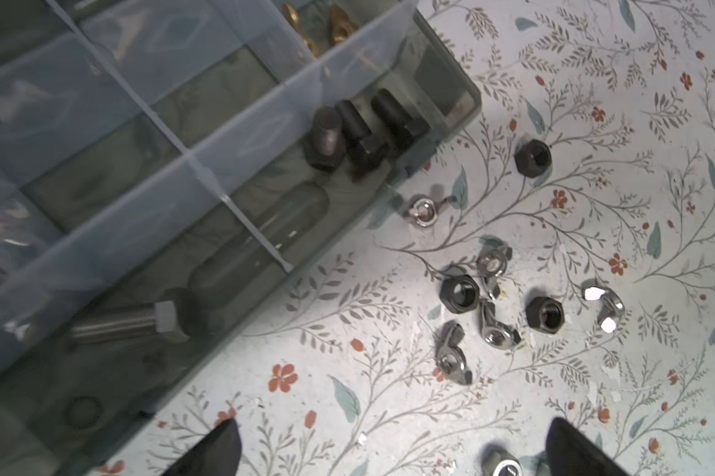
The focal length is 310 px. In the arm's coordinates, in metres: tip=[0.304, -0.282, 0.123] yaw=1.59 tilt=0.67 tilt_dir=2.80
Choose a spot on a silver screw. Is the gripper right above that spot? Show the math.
Silver screw: pixel (133, 318)
Spot straight below the gripper: (347, 371)
Gap right in the picture ≈ -0.108 m
Gap up in the picture ≈ 0.031 m
Picture right, in the arm's axes = (cos(yaw), sin(yaw)) = (cos(1.59), sin(1.59)) = (-0.019, 1.000)
Picture up, in the arm's axes = (-sin(yaw), cos(yaw)) = (-1.000, -0.019)
Move = gap right · picture right + gap up · picture up = -0.108 · (-0.019, 1.000) + 0.031 · (-1.000, -0.019) = (-0.029, -0.109) m
New position = tip + move = (0.304, -0.282) + (-0.029, -0.109) = (0.275, -0.391) m
Distance to move = √((-0.029)² + (-0.109)²) = 0.113 m
Lined up (within 0.02 m)? 0.113 ≥ 0.02, so no
